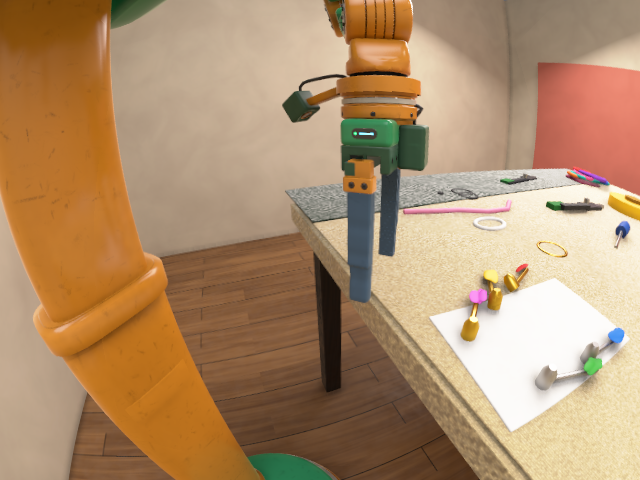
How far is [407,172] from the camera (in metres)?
2.54

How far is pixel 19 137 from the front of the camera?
0.377 feet

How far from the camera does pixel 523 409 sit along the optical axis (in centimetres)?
19.1

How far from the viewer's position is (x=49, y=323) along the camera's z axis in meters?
0.17

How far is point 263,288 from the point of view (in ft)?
5.53

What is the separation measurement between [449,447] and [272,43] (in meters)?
2.50

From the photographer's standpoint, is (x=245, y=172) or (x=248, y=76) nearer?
(x=248, y=76)

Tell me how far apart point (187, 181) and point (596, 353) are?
2264 millimetres

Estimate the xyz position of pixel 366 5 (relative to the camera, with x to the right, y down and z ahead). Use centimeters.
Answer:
(3.4, -17.4, 16.2)

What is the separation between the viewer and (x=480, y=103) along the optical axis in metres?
2.50

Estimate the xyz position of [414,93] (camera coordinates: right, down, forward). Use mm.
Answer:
(71, -110, 189)

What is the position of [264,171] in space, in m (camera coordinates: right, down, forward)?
(-0.424, -0.523, 2.132)

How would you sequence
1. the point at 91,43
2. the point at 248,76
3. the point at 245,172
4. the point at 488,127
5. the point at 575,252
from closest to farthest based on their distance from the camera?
1. the point at 91,43
2. the point at 575,252
3. the point at 248,76
4. the point at 245,172
5. the point at 488,127

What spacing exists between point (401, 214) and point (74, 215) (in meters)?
0.63

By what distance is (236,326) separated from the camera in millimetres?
1376

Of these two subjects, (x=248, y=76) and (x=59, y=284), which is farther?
(x=248, y=76)

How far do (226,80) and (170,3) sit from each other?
0.79 metres

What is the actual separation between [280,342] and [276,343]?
0.02 metres

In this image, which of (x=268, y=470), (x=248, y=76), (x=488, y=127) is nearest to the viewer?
(x=268, y=470)

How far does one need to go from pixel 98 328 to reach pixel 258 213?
2.10 m

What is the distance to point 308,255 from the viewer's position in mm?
2042

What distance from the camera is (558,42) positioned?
1.70 metres
